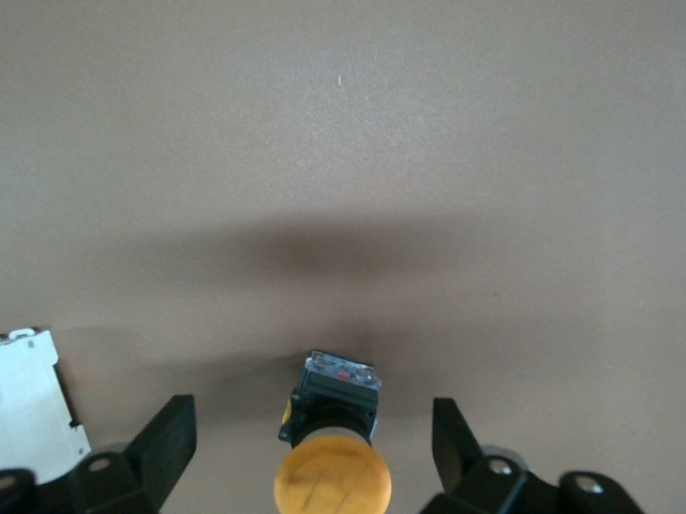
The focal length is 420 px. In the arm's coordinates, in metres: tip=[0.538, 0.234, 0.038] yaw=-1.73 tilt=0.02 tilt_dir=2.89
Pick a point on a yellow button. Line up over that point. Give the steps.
Yellow button: at (332, 473)
Spot straight below the gripper: (318, 409)
Error right in the picture ≈ 0.006 m
Error up in the picture ≈ -0.005 m
Picture right, in the arm's axes = (cos(yaw), sin(yaw)) = (cos(-1.73), sin(-1.73)) = (-0.159, -0.987)
Picture up, in the arm's axes = (-sin(yaw), cos(yaw)) = (0.987, -0.159)
Move = error right · picture right + error up · picture up = 0.006 · (-0.159, -0.987) + (-0.005) · (0.987, -0.159) = (-0.006, -0.005) m
Target = tip + move = (0.538, 0.234) + (-0.006, -0.005) = (0.532, 0.229) m
Length of the move = √((-0.006)² + (-0.005)²) = 0.008 m
Lined up before moving (within 0.02 m)? 0.008 < 0.02, so yes
